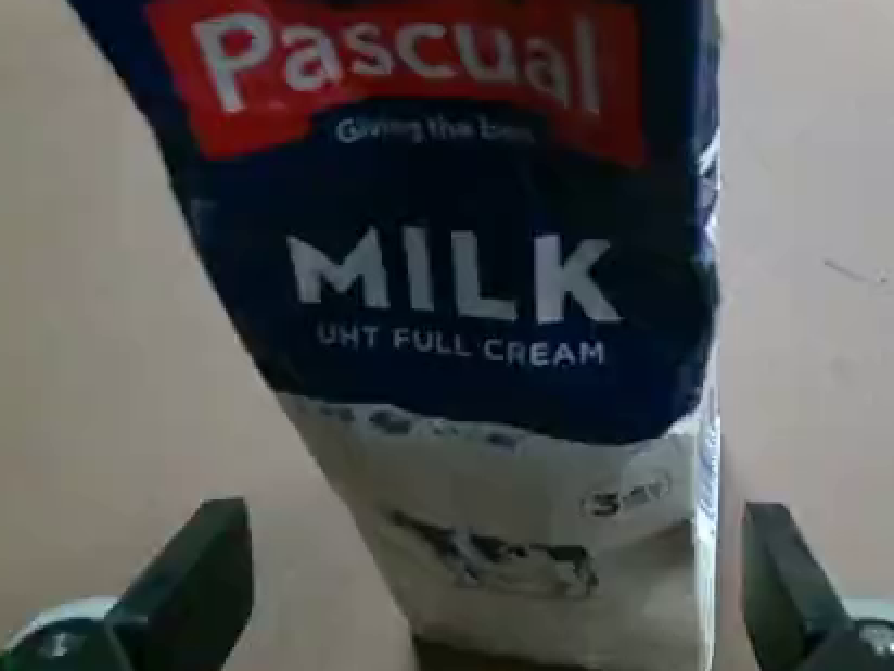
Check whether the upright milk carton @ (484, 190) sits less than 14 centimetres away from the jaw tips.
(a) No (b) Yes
b

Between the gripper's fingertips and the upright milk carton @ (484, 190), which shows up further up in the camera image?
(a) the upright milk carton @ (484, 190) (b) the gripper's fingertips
a

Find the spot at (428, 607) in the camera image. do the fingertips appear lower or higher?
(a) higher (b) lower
a

